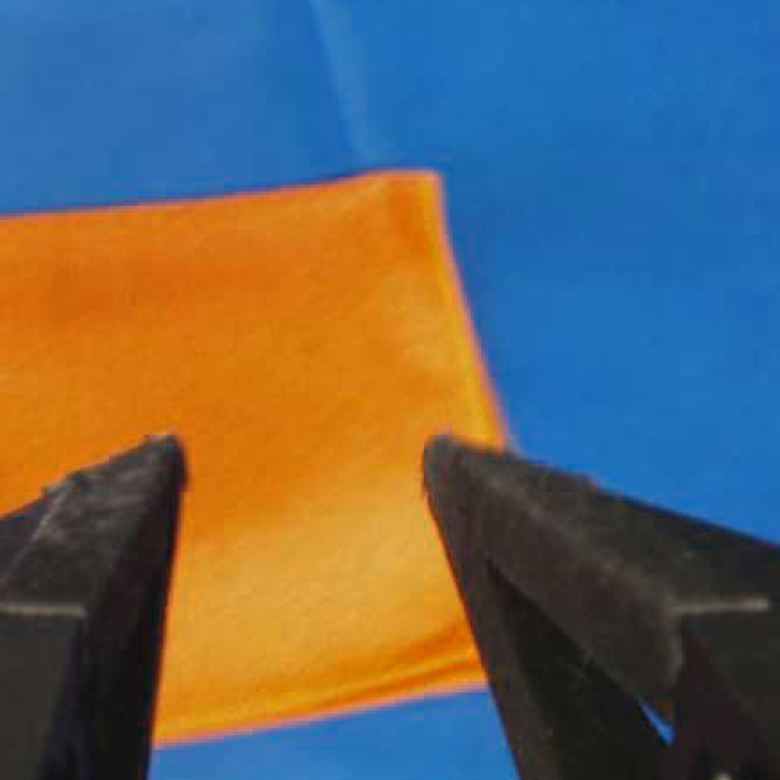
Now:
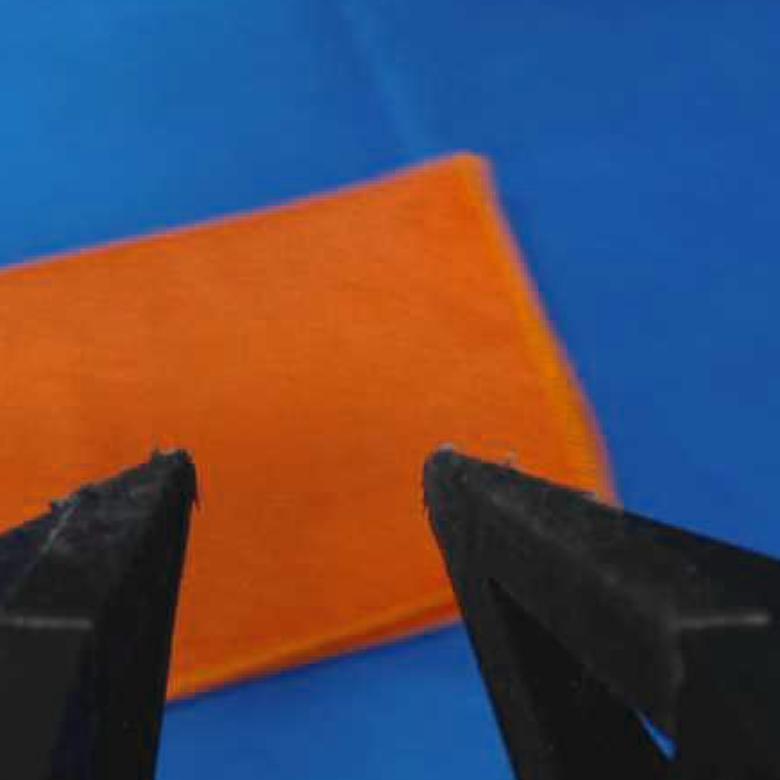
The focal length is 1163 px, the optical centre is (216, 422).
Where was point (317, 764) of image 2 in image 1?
out of view
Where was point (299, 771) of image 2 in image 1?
out of view
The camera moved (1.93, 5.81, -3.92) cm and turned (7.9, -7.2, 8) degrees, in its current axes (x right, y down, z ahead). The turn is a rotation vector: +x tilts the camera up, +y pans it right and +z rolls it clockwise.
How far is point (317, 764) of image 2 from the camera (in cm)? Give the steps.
Match in image 1: out of view, so can't triangulate
Estimated depth ~ 29.8 cm
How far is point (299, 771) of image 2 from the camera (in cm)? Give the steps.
Match in image 1: out of view, so can't triangulate
Estimated depth ~ 29.7 cm
